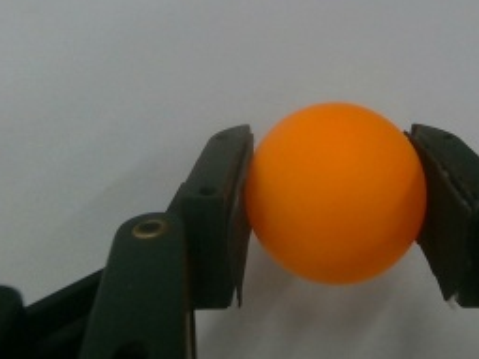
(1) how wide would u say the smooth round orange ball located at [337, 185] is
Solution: ~0.036 m
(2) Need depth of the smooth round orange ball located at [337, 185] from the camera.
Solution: ~0.076 m
